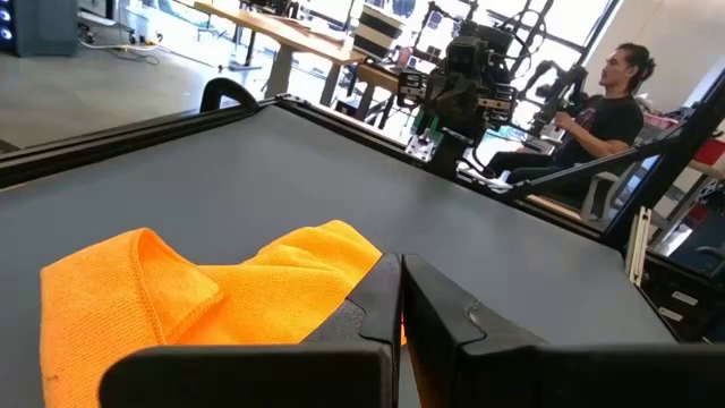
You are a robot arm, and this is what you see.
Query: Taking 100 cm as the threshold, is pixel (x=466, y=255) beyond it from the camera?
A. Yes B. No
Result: B
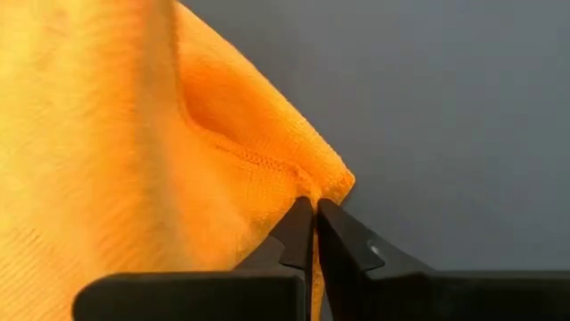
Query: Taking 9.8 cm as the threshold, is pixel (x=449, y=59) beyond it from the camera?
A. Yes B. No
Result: A
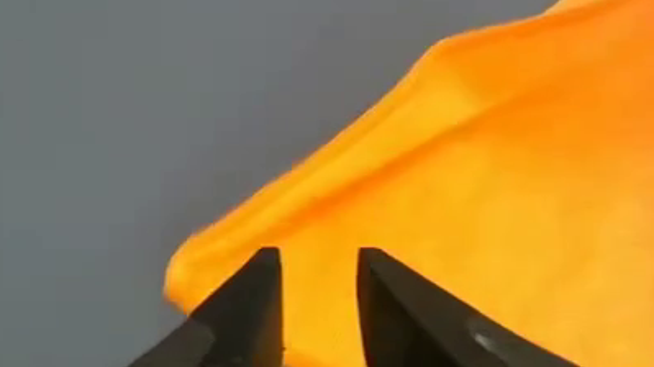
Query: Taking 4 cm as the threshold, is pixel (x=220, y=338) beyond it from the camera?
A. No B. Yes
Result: B
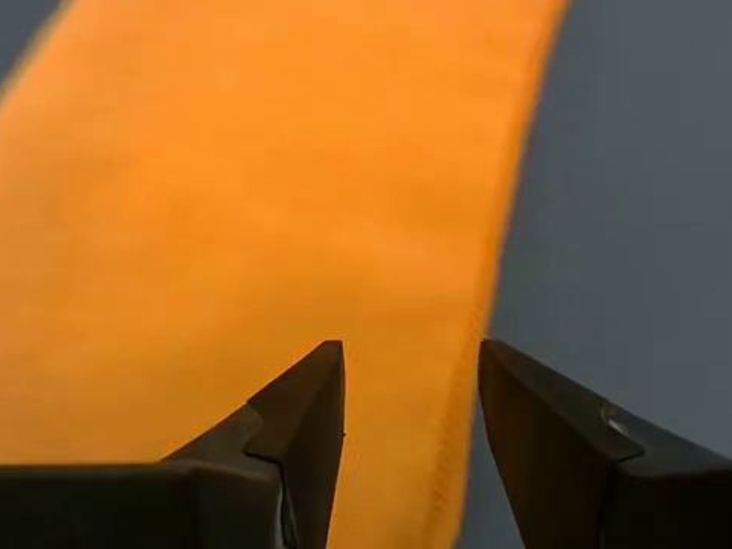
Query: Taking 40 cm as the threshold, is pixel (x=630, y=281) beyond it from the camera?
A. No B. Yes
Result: A
